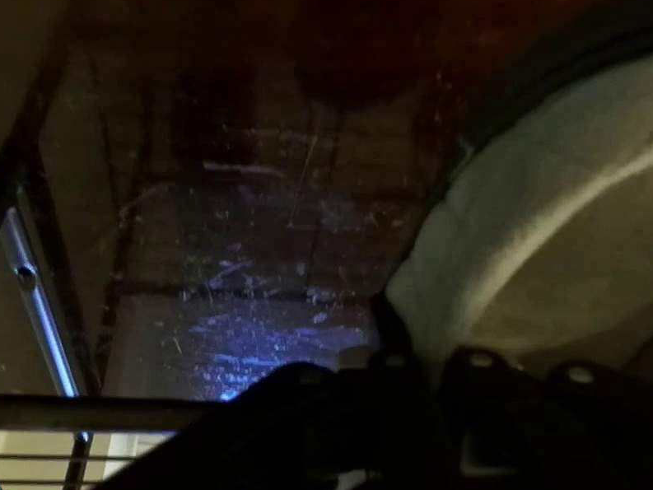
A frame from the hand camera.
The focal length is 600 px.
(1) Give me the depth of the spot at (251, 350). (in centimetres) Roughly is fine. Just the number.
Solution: 47
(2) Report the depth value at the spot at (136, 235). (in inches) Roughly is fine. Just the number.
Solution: 15
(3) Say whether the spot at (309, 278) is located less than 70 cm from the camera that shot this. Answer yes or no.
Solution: Yes
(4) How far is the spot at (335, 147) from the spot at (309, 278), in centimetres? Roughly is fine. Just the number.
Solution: 11
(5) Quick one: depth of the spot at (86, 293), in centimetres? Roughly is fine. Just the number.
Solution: 41
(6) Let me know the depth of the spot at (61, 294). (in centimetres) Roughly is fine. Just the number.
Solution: 41
